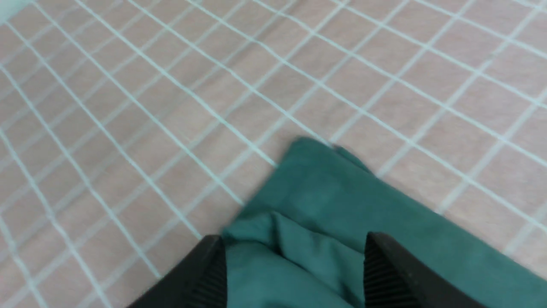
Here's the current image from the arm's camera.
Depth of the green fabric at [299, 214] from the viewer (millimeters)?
around 279 mm

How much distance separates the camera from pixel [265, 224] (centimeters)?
around 26.5 cm

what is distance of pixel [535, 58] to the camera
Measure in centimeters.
around 29.7 cm

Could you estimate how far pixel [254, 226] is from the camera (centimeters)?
around 26.5 cm

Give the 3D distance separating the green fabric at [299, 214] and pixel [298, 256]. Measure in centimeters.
around 3.8 cm

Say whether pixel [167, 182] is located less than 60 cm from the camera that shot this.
yep

